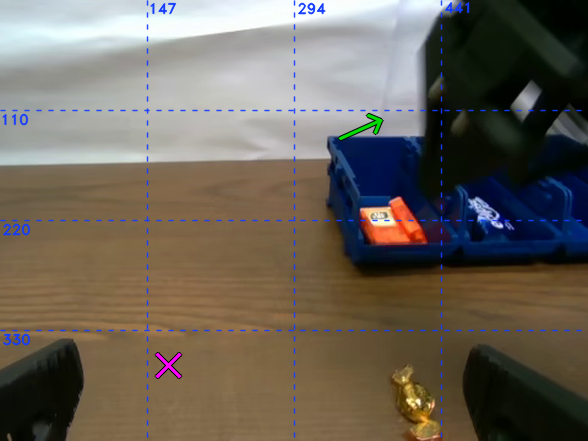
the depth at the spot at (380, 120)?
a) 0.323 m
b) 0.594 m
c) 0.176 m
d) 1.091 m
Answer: b
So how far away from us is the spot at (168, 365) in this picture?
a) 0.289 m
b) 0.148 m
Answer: a
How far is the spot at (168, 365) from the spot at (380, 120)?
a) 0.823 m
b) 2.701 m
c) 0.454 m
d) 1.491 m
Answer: c
